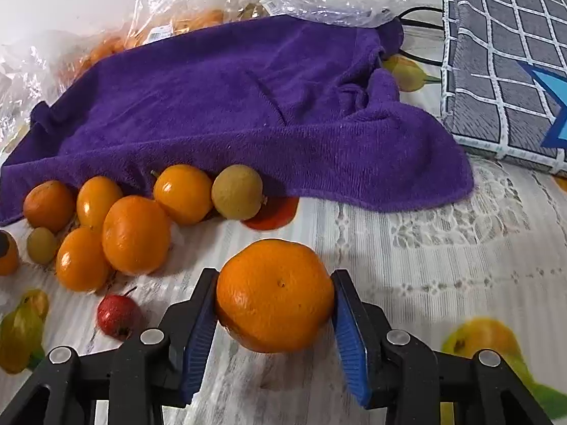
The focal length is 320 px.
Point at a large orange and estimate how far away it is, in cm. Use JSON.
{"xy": [275, 295], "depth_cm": 9.6}
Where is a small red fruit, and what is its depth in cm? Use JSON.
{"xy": [119, 316], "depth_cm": 12.1}
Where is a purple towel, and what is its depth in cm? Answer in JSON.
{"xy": [228, 110], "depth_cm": 23.4}
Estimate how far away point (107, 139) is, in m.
0.25
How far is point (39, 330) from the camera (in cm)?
13.8
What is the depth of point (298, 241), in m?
0.15
